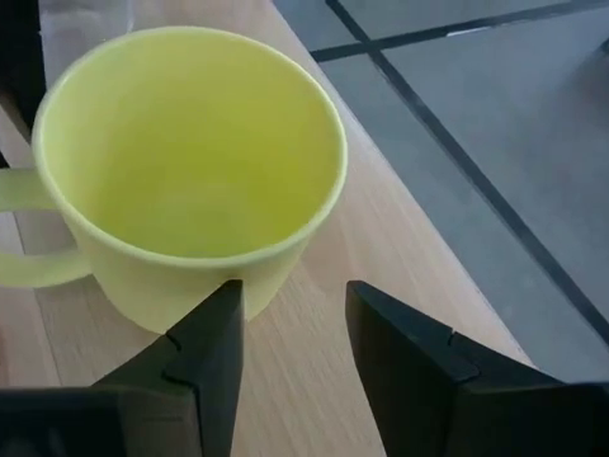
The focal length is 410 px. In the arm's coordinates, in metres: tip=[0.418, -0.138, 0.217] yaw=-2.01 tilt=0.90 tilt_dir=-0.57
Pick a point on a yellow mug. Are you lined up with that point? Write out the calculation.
Yellow mug: pixel (189, 173)
Where the gripper would land, going straight down: (260, 362)
Error right in the image ≈ -0.036 m
Error up in the image ≈ 0.068 m
Image right, in the arm's axes = (cos(yaw), sin(yaw)) = (cos(-2.01), sin(-2.01)) = (-0.425, -0.905)
Image up, in the arm's axes = (-sin(yaw), cos(yaw)) = (0.905, -0.425)
Move = error right × image right + error up × image up = -0.036 × (-0.425, -0.905) + 0.068 × (0.905, -0.425) = (0.077, 0.004) m
Target = tip + move = (0.418, -0.138) + (0.077, 0.004) = (0.495, -0.134) m
Distance to move = √(0.077² + 0.004²) = 0.077 m
Lined up (within 0.02 m)? 0.077 ≥ 0.02, so no
